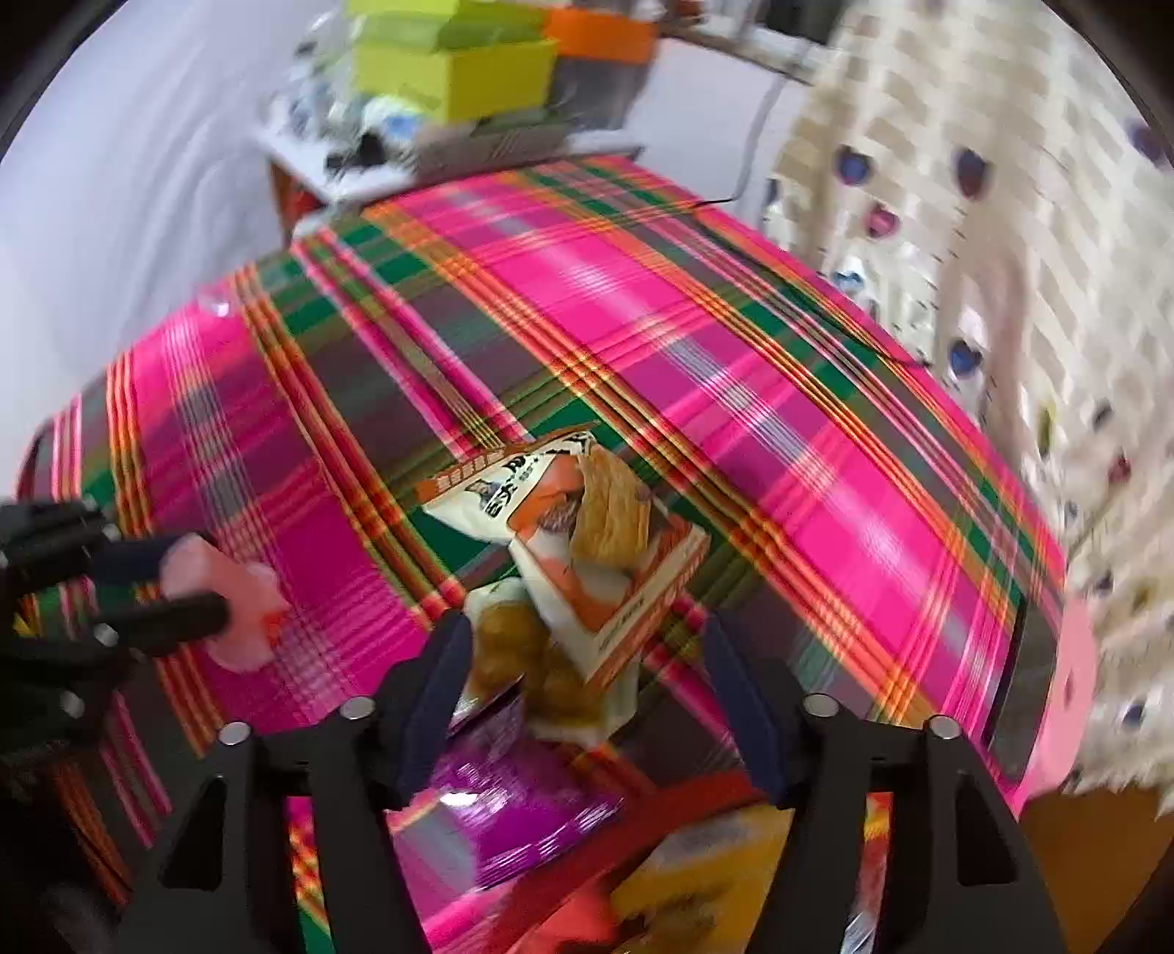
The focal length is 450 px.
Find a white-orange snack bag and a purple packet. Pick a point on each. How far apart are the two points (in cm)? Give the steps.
White-orange snack bag: pixel (601, 555), depth: about 15.4 cm
Purple packet: pixel (519, 806), depth: about 12.4 cm
Gap in the image plane: about 8.8 cm
Depth gap = 15.4 - 12.4 = 3.0 cm
Distance = sqrt(gap in the image plane^2 + depth gap^2) = sqrt(8.8^2 + 3.0^2) = 9.3 cm
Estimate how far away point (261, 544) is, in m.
0.175
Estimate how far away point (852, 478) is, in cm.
26.1
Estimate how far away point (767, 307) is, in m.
0.337
